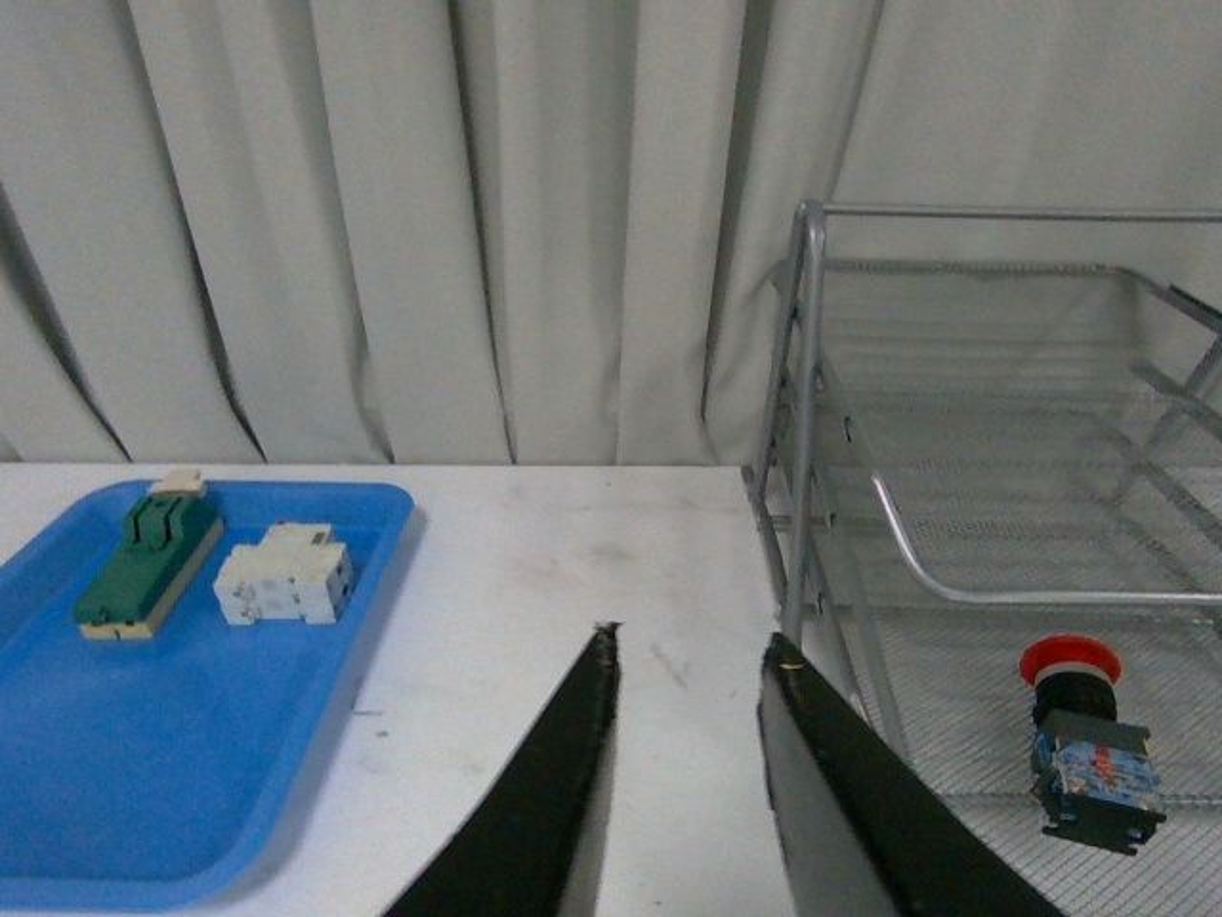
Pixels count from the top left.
What would the green block at (146, 566) measure tip to tip?
A. 12.6 cm
B. 6.1 cm
Answer: A. 12.6 cm
How far are the green block at (146, 566) and the white block at (279, 575) from each other?
A. 4.8 cm
B. 10.2 cm
Answer: B. 10.2 cm
gripper aperture needed for the green block at (146, 566)?
A. 5.6 cm
B. 9.1 cm
Answer: A. 5.6 cm
Judging by the image, how wide do you think the white block at (279, 575) is?
A. 34.2 cm
B. 17.0 cm
C. 68.8 cm
D. 8.4 cm
Answer: D. 8.4 cm
